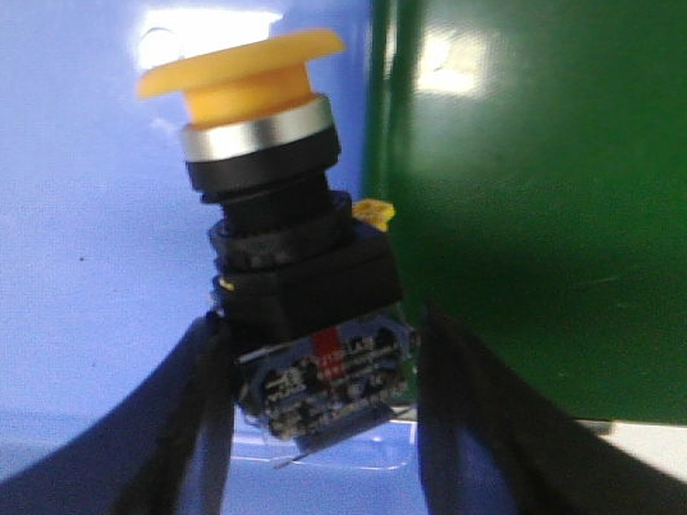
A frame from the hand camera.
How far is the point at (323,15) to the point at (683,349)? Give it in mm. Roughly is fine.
I'd say 151 mm.
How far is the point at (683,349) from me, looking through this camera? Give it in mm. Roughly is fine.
It's 183 mm away.
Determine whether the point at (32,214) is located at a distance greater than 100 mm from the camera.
Yes
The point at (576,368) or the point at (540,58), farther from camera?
The more distant is the point at (576,368).
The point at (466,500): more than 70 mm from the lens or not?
Yes
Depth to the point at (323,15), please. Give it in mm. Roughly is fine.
I'd say 210 mm.
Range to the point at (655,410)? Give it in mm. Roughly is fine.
Maybe 188 mm.
